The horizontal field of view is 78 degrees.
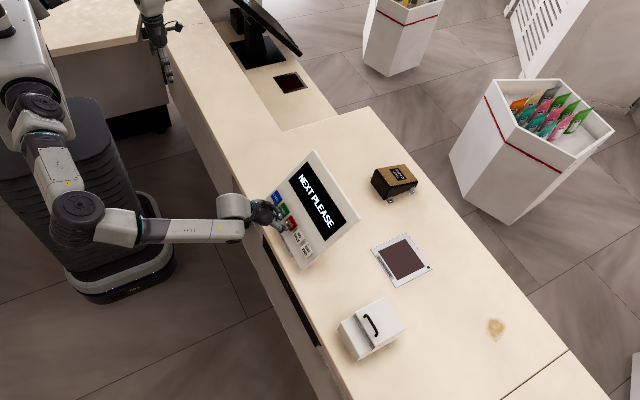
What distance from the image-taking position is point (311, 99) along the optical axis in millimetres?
2047

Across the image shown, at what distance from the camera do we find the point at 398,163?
5.340 feet

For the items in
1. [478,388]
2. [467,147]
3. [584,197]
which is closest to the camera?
[478,388]

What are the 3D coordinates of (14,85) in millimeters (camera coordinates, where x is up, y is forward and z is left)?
(292, 1011, 780)

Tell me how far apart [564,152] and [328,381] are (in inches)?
63.86

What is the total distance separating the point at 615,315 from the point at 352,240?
1.96 m

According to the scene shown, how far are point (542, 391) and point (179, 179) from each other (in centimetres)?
214.6

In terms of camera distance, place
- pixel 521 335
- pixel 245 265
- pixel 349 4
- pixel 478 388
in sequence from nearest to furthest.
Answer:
1. pixel 478 388
2. pixel 521 335
3. pixel 245 265
4. pixel 349 4

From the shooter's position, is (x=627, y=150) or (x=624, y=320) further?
(x=627, y=150)

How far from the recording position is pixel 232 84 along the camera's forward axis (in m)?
1.77

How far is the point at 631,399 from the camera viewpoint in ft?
6.62

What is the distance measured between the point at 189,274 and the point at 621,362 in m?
2.42

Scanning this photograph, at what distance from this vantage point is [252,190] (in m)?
1.46

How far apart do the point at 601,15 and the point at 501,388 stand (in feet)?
9.51

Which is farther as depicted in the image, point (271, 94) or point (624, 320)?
point (624, 320)

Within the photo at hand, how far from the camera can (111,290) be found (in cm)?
188.8

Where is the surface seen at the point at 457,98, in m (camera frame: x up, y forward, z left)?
(0.845, 3.298, -1.145)

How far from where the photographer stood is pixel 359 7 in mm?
3911

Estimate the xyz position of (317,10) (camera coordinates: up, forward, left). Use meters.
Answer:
(1.811, 3.785, 0.024)

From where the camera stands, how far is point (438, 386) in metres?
1.15

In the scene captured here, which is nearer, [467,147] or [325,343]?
[325,343]

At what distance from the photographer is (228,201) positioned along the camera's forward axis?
1088 mm

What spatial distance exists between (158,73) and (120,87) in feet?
0.75
